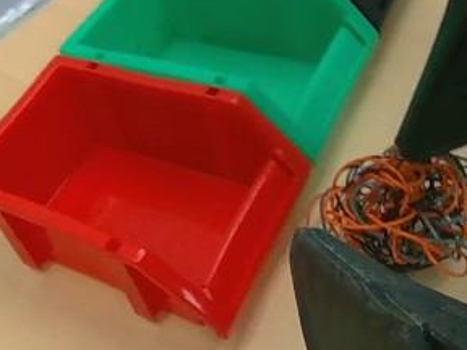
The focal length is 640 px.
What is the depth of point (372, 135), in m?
0.418
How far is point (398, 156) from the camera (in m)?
0.332
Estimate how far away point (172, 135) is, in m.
0.413
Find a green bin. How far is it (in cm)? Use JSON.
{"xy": [269, 31], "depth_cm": 46.8}
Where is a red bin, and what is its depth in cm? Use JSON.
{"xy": [146, 183], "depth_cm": 43.7}
